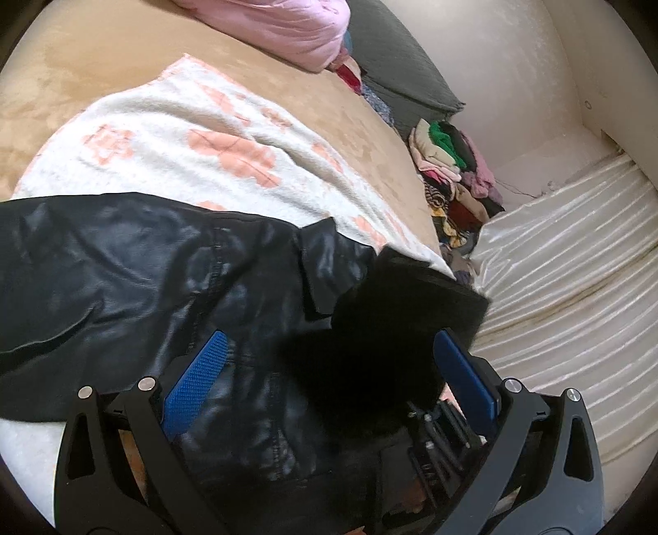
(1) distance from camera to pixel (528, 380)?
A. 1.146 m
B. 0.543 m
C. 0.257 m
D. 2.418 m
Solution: A.
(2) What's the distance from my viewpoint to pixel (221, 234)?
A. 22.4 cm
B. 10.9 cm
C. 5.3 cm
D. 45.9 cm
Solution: A.
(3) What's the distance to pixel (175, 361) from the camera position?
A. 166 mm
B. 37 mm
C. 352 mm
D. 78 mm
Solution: D.
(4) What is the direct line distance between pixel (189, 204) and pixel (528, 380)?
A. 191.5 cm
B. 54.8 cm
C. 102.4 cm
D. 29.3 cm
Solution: A.
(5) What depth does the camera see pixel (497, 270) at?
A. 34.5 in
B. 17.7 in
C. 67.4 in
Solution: C.
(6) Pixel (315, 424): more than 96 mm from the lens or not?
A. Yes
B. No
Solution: A.
